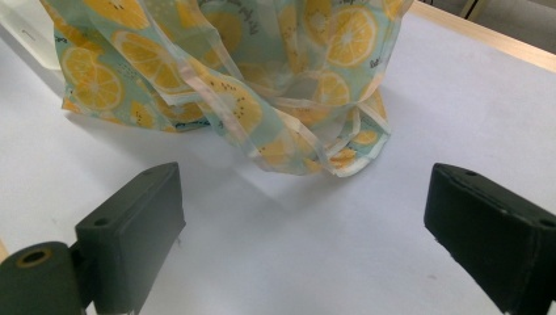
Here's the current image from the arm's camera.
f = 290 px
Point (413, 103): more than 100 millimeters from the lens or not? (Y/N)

Y.

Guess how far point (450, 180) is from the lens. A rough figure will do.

Roughly 83 millimeters.

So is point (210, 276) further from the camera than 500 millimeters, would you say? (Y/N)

N.

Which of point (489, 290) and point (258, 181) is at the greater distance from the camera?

Point (258, 181).

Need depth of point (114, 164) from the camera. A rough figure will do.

Roughly 267 millimeters.

